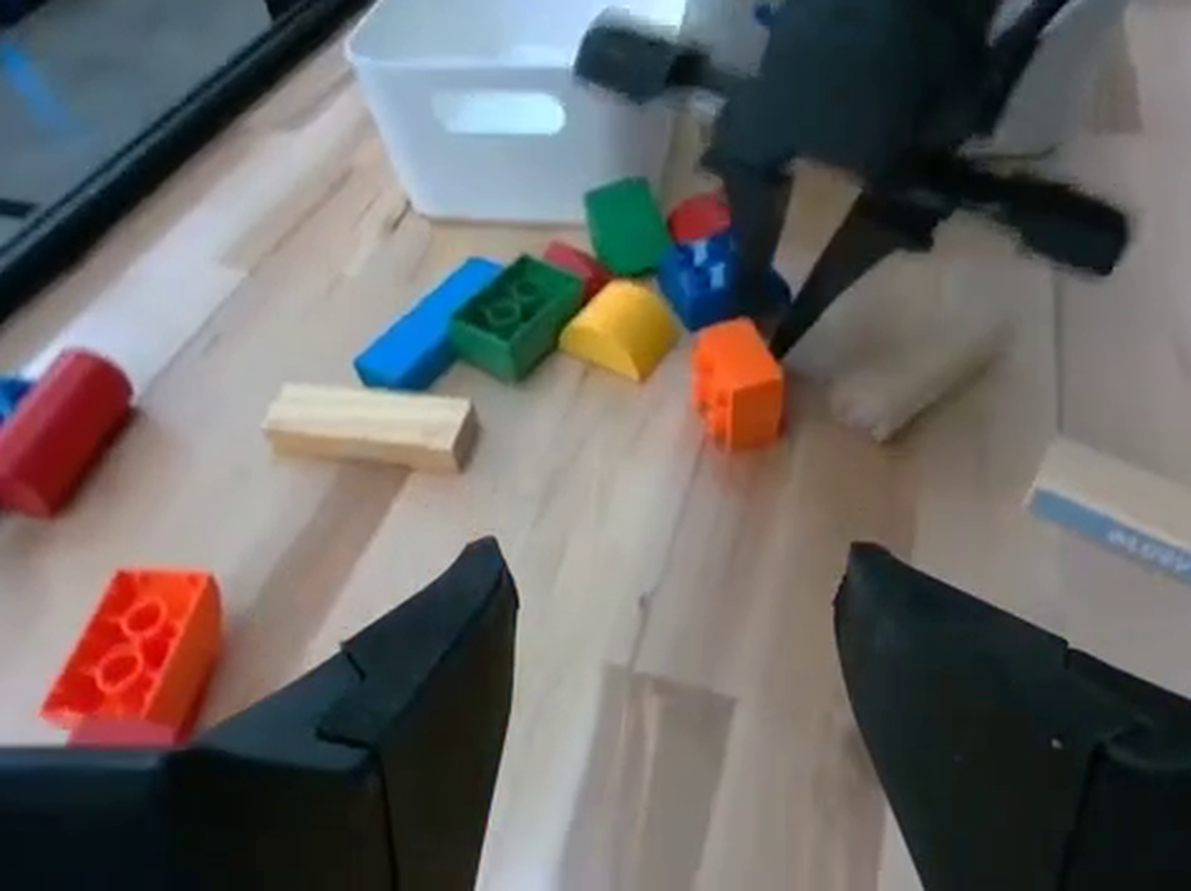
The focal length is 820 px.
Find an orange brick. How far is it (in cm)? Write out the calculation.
Location: (736, 376)
Edge pixels: (739, 320), (739, 449)
Span in pixels = 449 - 320 = 129 px
True span: about 4.6 cm
Depth = focal length * true span / span in pixels = 820 * 4.6 / 129 = 29.2 cm
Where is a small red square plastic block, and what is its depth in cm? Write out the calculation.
Location: (132, 678)
Edge pixels: (84, 630), (206, 677)
Span in pixels = sqrt((206 - 84)^2 + (677 - 630)^2) = 131 px
True span: about 3.8 cm
Depth = focal length * true span / span in pixels = 820 * 3.8 / 131 = 23.8 cm
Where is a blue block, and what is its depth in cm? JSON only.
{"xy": [406, 358], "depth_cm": 31.6}
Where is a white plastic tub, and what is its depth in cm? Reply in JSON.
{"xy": [507, 137], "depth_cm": 35.5}
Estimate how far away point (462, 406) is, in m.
0.298
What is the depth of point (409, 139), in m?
0.365
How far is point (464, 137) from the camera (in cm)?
35.9
